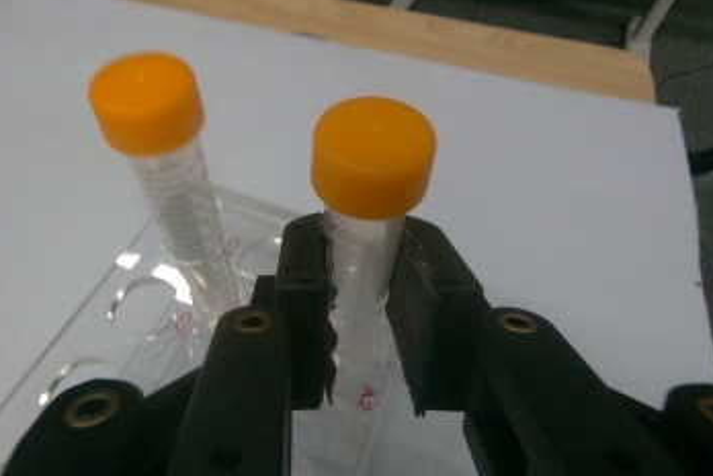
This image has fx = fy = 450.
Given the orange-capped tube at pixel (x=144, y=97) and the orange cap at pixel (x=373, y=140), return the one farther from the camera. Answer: The orange-capped tube.
